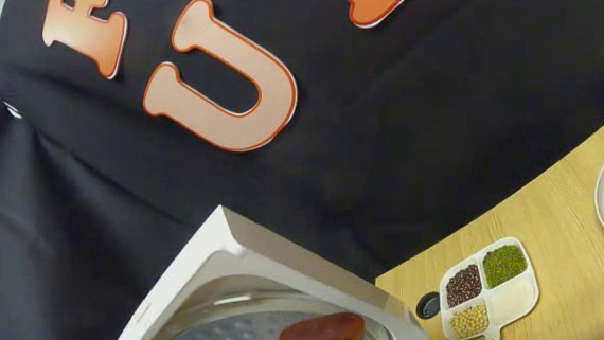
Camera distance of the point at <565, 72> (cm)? approximately 47.2 centimetres
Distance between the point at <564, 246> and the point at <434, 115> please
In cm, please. approximately 35.8 centimetres
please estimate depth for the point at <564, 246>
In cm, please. approximately 37.1 centimetres
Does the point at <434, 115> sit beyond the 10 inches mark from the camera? yes
